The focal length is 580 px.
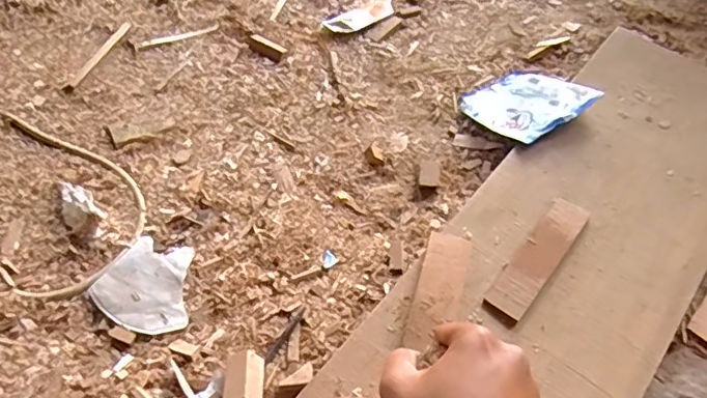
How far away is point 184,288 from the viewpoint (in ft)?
2.32

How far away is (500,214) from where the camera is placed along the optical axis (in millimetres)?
731

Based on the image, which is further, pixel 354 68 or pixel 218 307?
pixel 354 68

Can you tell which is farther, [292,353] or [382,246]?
[382,246]

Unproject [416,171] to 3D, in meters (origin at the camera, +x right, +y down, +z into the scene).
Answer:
(0.092, -0.040, 0.844)

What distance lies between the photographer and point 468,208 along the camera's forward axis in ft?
2.41

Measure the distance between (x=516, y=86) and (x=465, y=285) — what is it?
1.310ft

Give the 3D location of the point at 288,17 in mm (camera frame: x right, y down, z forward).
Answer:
(-115, -323, 1027)

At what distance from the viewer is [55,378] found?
642 millimetres

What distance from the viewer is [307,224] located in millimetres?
782

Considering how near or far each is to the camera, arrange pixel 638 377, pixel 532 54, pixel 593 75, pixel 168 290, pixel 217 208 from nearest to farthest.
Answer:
pixel 638 377
pixel 168 290
pixel 217 208
pixel 593 75
pixel 532 54

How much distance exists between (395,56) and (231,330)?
548mm

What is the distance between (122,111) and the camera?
0.87 metres

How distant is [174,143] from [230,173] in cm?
10.5

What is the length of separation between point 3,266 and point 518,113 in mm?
723

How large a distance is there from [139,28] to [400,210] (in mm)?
551

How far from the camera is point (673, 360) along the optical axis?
690mm

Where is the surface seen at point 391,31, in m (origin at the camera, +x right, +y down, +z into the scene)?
(0.067, -0.298, 1.028)

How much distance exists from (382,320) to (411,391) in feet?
0.97

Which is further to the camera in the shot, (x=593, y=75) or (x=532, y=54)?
(x=532, y=54)

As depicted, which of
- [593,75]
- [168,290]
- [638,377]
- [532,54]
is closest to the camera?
[638,377]

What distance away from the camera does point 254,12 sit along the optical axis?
102.2 cm

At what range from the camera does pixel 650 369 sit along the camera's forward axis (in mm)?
627
